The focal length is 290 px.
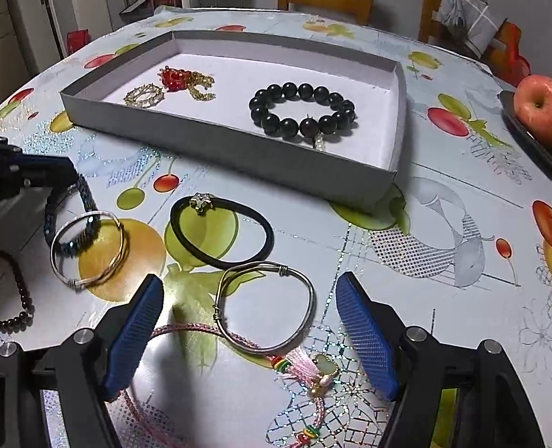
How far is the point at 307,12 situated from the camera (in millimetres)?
986

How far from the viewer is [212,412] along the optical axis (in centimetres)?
10.1

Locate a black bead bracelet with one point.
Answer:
[302,111]

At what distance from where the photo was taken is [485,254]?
0.155 meters

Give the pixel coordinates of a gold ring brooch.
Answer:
(144, 95)

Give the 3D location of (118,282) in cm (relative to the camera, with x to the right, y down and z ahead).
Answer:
(-8.3, 3.3, 13.3)

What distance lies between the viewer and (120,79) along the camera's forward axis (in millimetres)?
264

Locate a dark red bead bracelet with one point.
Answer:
(4, 297)

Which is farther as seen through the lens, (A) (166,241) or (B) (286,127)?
(B) (286,127)

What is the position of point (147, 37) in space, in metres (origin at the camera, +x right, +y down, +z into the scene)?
(-0.228, -0.342, 0.404)

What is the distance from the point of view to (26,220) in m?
0.151

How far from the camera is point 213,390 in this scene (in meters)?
0.107

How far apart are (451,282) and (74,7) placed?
8.731ft

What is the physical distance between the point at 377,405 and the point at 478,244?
0.126 metres

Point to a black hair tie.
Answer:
[223,232]

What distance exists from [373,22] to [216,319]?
135.6cm

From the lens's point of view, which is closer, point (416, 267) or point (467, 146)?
point (416, 267)

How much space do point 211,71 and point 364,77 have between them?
172 millimetres

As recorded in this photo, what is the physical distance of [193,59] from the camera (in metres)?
0.310

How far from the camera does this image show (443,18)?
707mm

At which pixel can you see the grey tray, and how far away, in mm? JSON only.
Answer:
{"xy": [204, 139], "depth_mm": 171}

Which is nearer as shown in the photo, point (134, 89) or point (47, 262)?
point (47, 262)
